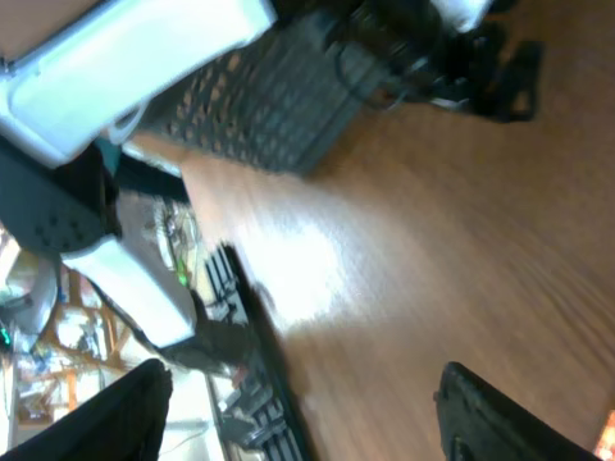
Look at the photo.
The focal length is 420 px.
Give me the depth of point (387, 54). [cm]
I'd say 30 cm.
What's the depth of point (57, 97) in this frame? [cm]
The camera is 26 cm from point (57, 97).
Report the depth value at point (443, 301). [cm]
Close to 45 cm.
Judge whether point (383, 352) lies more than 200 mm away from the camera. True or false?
true
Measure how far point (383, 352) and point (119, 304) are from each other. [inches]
Looks like 12 in.
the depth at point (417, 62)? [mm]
The depth is 314 mm.
